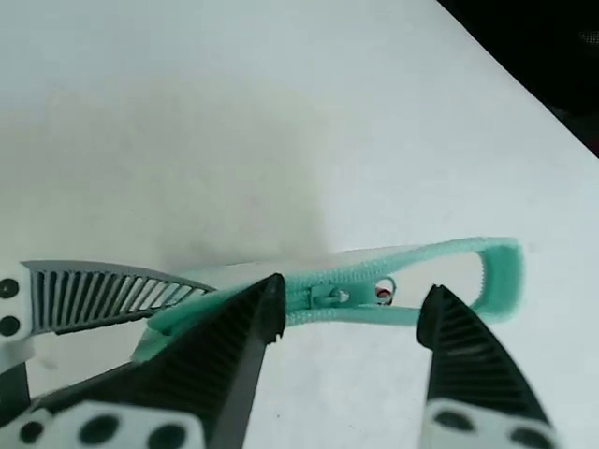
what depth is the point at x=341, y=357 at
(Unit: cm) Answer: 31 cm.
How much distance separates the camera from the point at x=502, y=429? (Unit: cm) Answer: 8 cm.
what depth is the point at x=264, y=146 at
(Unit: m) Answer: 0.32 m.
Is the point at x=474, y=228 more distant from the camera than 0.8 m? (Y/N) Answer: N.
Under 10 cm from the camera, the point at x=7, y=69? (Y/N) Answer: N.
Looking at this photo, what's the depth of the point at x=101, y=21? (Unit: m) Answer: 0.31 m.
